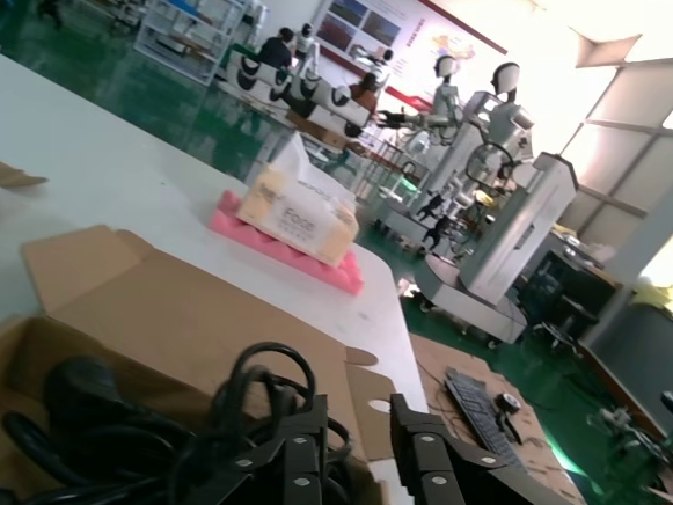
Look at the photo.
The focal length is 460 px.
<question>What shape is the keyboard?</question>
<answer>The keyboard is a long, thin rectangle.</answer>
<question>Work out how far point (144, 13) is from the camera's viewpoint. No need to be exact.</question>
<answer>6.3 meters</answer>
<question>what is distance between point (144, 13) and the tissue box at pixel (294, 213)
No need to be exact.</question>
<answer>7.1 meters</answer>
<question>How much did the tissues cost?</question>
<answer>I can't tell the price of the tissues from the photo.</answer>
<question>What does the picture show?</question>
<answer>A tilted view of a robotics lab with a green floor shows a gripper over an open cardboard box of black cables, a white table with a pack of tissues on a pink tray, and robots in the background.</answer>
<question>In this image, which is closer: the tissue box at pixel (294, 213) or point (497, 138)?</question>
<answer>The tissue box at pixel (294, 213)</answer>
